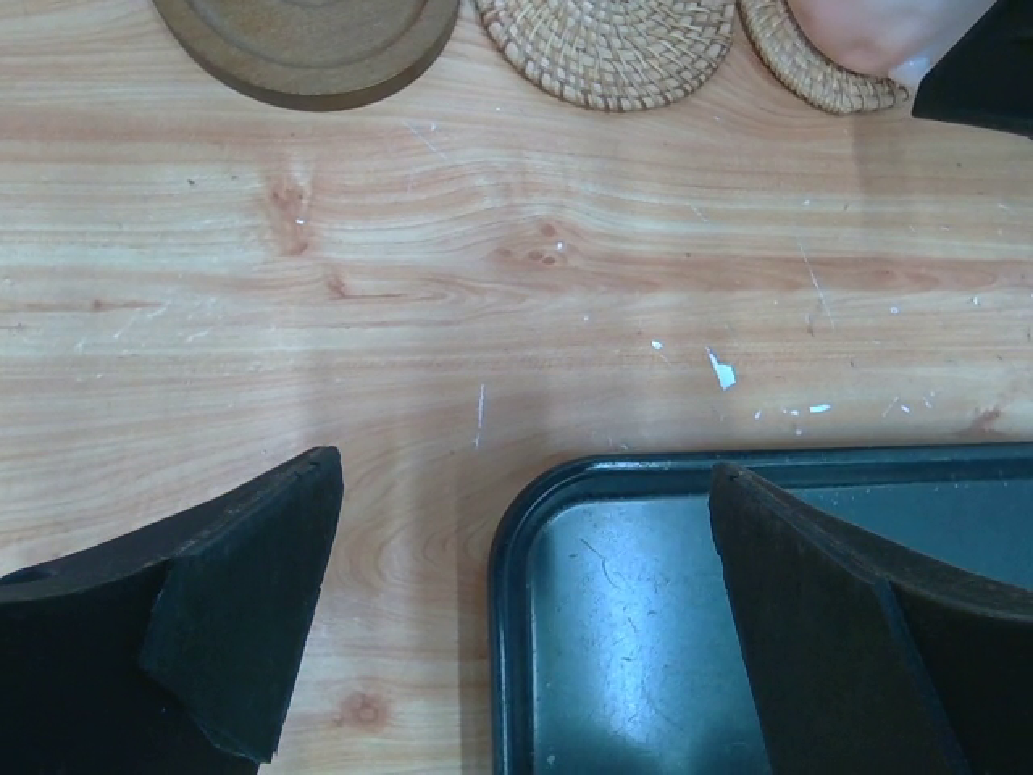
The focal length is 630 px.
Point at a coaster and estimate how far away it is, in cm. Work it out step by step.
Pixel: (604, 55)
Opposite edges: (504, 55), (723, 55)
Apparent span = 723 − 504 = 219 px
Real span ≈ 8.7 cm
Depth = focal length × real span / apparent span = 630 × 8.7 / 219 = 25.0 cm
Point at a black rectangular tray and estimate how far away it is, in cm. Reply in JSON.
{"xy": [618, 674], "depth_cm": 21.9}
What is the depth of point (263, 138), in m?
0.22
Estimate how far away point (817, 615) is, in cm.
9.3
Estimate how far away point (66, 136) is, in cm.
20.8
